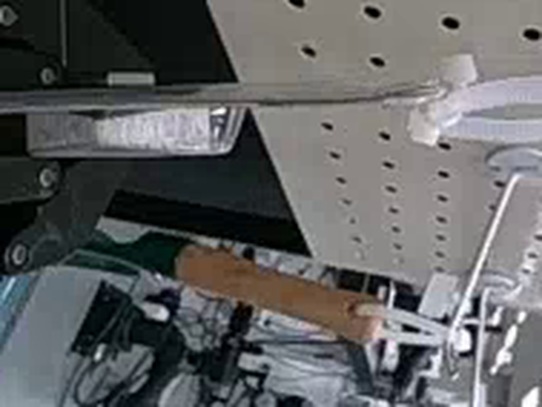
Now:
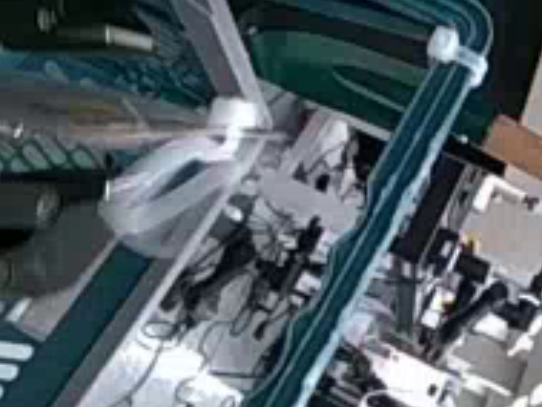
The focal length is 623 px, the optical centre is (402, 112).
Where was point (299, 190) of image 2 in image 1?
hidden
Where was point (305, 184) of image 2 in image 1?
hidden
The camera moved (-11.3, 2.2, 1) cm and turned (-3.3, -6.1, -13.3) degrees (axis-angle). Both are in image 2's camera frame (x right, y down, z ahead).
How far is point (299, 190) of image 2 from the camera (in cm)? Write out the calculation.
In image 1: hidden, so can't triangulate
Depth by eye ≈ 249.2 cm
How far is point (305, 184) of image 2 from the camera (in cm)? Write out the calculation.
In image 1: hidden, so can't triangulate
Depth by eye ≈ 252.3 cm
